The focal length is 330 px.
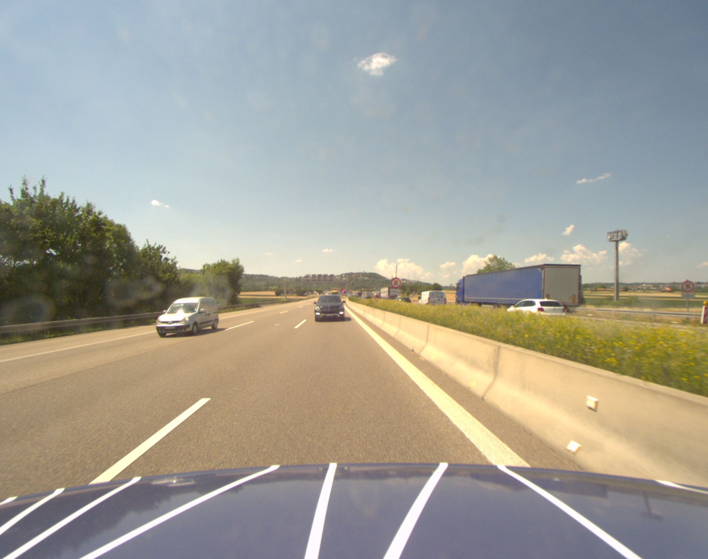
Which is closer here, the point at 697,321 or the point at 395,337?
the point at 395,337

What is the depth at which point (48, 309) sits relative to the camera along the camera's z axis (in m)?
17.1

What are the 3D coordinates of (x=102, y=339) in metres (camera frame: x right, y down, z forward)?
(-11.58, 2.79, 14.14)

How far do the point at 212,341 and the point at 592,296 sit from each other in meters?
23.3

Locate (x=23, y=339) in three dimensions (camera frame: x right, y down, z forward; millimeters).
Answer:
(-14885, 2690, 13621)

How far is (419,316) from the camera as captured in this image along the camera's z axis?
1093 cm

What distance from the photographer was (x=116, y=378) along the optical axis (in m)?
6.84

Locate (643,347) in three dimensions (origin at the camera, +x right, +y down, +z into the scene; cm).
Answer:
(343, 82, 409)

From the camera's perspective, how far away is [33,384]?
21.0ft

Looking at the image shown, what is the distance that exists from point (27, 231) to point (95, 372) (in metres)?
16.3

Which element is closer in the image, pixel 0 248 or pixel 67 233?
pixel 0 248

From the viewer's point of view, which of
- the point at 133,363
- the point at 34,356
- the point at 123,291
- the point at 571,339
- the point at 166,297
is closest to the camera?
the point at 571,339

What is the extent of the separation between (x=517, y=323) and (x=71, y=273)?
79.6ft

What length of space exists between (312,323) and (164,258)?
23.2 m

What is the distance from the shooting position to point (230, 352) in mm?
10055

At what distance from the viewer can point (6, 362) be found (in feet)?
29.9

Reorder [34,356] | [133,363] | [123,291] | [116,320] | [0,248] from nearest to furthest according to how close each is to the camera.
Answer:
[133,363] → [34,356] → [0,248] → [116,320] → [123,291]

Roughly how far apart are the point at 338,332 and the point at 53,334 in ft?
56.0

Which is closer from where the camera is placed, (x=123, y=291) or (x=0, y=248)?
(x=0, y=248)

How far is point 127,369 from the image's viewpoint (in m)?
7.71

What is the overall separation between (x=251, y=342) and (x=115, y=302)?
1858 cm

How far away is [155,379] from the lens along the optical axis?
671cm

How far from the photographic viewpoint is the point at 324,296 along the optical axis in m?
22.6
